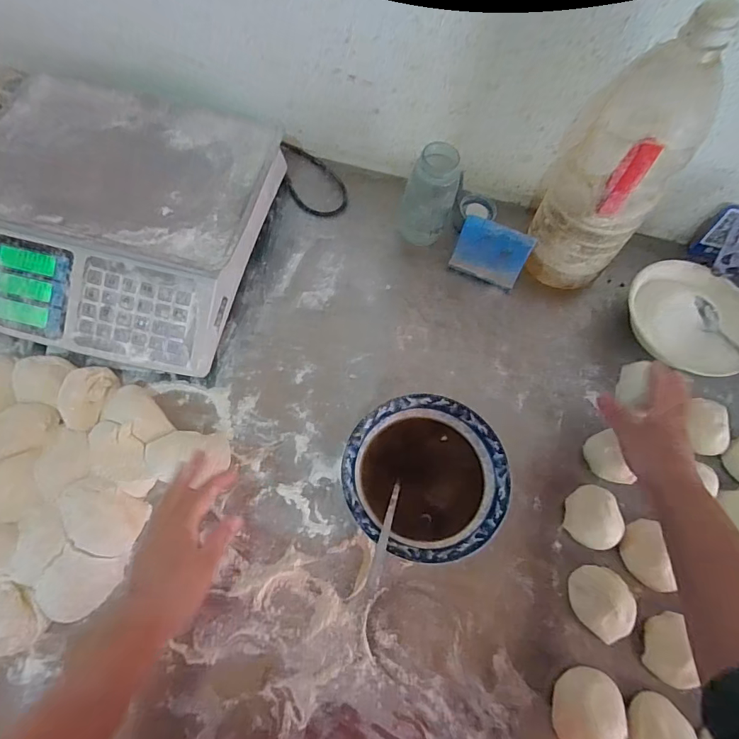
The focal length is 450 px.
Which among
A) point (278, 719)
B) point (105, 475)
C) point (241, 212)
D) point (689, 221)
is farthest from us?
point (689, 221)

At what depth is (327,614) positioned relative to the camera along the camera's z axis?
1.499 ft

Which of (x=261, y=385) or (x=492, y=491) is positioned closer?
(x=492, y=491)

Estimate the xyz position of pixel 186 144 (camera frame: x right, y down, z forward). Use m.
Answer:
(-0.236, -0.291, 0.578)

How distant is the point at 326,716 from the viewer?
419 mm

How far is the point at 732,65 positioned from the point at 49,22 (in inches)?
33.78

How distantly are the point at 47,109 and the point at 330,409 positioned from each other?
0.530m

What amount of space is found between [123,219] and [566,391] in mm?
581

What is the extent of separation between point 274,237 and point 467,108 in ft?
1.021

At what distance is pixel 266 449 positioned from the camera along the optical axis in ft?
1.730

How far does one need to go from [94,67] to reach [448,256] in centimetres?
59.1

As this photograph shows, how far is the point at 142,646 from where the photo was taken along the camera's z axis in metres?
0.314

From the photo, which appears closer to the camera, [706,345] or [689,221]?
[706,345]

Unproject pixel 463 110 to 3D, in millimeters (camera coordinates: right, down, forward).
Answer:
(123, -338, 589)

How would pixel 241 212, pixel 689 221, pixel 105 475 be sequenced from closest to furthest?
pixel 105 475 < pixel 241 212 < pixel 689 221

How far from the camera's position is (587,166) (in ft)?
1.642

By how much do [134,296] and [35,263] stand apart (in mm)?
125

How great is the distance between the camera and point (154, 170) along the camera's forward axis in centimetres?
55.8

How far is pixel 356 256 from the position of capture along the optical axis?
0.647 m

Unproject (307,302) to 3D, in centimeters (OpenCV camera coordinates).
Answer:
(-8.6, -9.3, 61.5)

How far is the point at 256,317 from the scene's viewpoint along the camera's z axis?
1.971ft

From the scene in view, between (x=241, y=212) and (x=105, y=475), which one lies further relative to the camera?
(x=241, y=212)

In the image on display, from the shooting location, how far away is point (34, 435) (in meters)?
0.487
